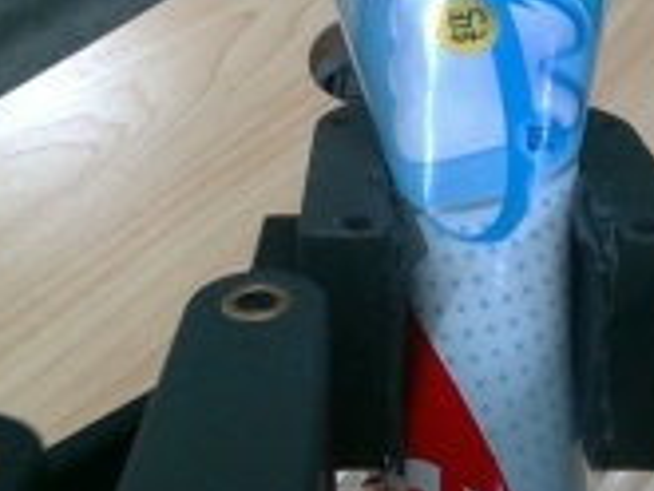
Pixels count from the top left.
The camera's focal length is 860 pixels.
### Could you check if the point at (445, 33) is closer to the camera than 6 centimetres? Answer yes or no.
no

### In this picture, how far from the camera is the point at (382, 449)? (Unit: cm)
8.7 centimetres

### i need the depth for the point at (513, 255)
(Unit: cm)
8.7 centimetres

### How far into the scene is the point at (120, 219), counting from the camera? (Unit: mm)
303 millimetres

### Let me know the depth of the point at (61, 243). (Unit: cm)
30.0 centimetres

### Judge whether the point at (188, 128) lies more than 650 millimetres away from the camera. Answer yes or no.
no

